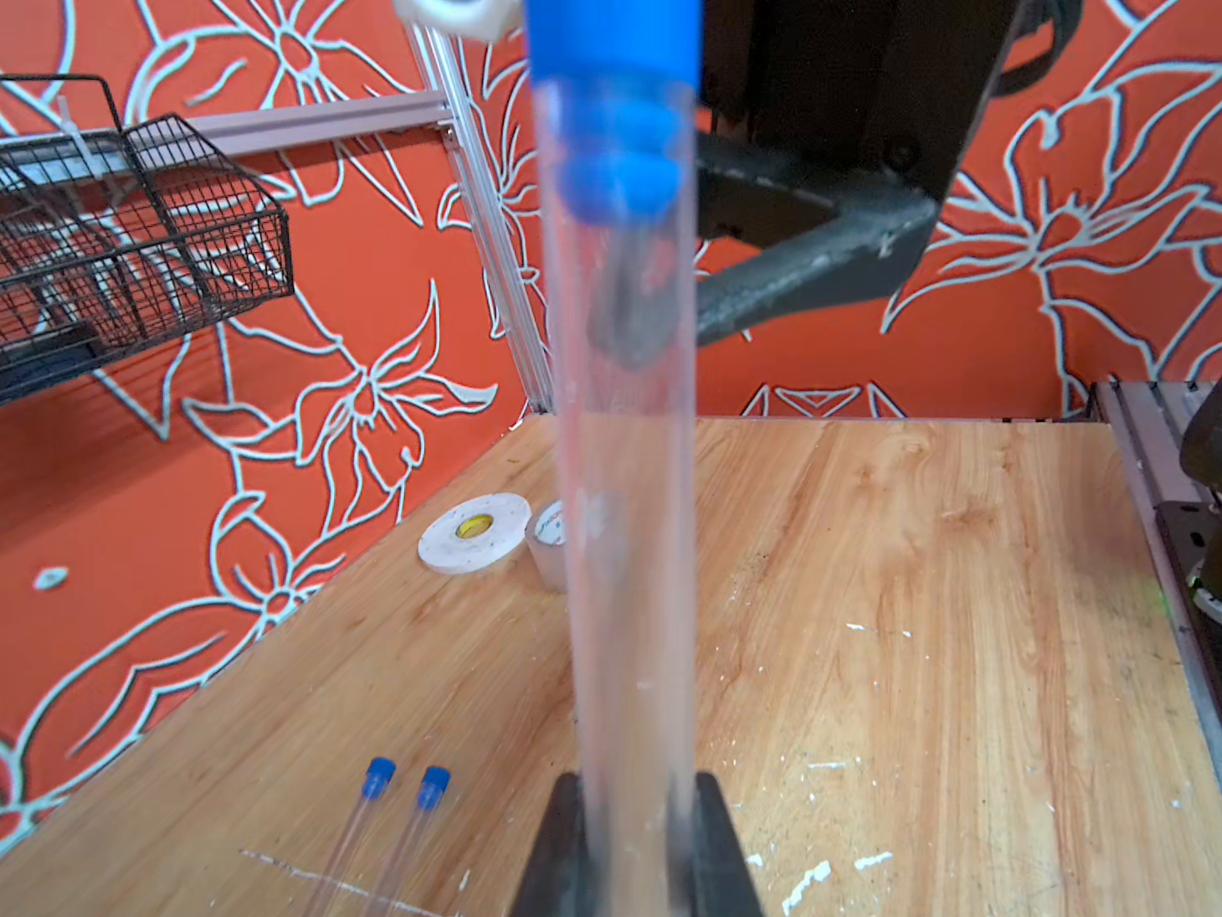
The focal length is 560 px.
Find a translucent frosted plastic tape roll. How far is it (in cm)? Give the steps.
Pixel: (476, 535)
Opposite edges: (421, 559), (530, 509)
Size in the image = √((530 − 421)² + (559 − 509)²) = 120 px
Actual size ≈ 12.2 cm
Depth = focal length × actual size ÷ size in the image = 560 × 12.2 ÷ 120 = 56.9 cm
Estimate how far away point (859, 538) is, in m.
0.474
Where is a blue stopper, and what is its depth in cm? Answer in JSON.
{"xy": [382, 769], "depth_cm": 38.0}
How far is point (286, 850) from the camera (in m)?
0.356
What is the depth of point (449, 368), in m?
0.775
